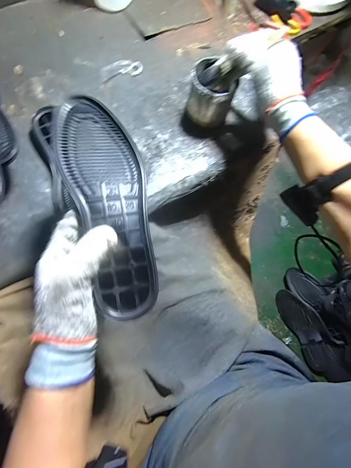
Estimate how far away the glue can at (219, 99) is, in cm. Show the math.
Edges: (219, 57), (195, 124)
Actual size ≈ 13.7 cm
Apparent size = sqrt((219 - 195)^2 + (124 - 57)^2) = 71 px
Focal length ≈ 240 px
Distance from the camera = focal length * actual size / apparent size = 240 * 13.7 / 71 = 46.3 cm
